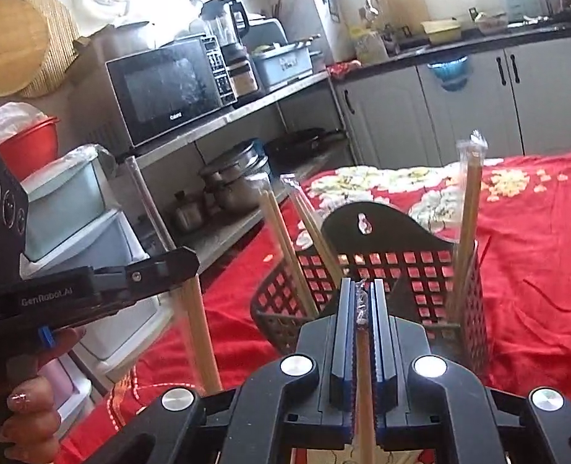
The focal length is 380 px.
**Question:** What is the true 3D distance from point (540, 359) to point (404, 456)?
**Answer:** 5.2 inches

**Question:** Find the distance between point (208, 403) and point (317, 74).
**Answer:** 70.7 inches

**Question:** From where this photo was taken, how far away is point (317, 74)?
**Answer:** 66.5 inches

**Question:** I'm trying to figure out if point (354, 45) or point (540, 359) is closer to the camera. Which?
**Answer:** point (540, 359)

